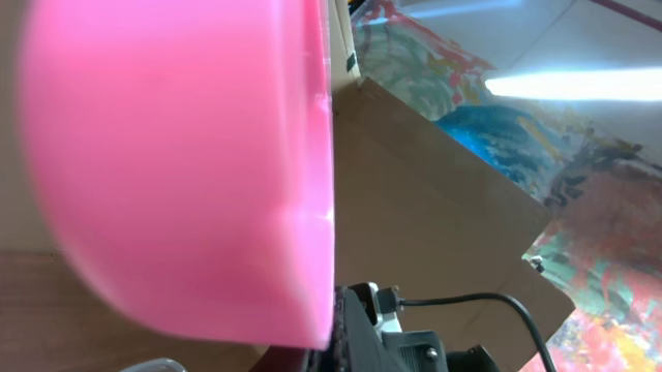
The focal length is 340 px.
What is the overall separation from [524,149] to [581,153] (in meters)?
0.400

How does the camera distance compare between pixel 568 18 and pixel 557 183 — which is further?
pixel 557 183

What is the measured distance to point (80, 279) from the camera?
611 mm

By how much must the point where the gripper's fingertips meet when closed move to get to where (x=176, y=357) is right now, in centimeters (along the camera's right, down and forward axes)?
(-30.1, 29.6, 55.0)

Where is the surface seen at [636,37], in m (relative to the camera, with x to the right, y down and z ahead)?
(1.666, -0.817, 1.819)

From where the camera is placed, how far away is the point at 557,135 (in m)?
2.516

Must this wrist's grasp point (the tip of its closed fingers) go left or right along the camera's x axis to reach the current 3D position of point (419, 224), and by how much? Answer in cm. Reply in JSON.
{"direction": "right", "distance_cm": 23.6}

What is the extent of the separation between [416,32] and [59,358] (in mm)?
2992

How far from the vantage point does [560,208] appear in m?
2.436

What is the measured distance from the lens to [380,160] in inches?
37.95

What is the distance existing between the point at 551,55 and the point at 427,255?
6.803ft

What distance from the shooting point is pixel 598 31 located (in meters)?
1.923

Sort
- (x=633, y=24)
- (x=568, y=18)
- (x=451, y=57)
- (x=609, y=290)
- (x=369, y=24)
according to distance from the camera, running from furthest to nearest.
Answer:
1. (x=369, y=24)
2. (x=451, y=57)
3. (x=609, y=290)
4. (x=568, y=18)
5. (x=633, y=24)

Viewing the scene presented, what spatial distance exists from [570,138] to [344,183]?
2359 mm

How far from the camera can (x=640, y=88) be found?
75.67 inches

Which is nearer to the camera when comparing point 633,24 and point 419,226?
point 419,226

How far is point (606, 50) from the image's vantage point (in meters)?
1.947

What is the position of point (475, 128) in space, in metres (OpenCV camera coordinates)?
(1.123, -0.457, 2.621)

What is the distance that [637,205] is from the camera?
2.356m

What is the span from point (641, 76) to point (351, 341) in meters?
2.625

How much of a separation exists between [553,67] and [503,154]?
0.668 m

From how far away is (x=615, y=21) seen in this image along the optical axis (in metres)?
1.837

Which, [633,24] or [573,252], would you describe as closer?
[633,24]

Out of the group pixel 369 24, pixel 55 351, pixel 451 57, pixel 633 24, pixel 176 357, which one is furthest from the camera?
pixel 369 24

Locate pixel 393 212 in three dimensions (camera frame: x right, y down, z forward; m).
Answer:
(0.169, 0.070, 0.922)

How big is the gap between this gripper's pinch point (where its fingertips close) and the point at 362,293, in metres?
0.242

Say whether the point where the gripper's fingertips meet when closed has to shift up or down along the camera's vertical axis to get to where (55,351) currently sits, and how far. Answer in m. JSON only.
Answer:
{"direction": "down", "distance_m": 0.199}
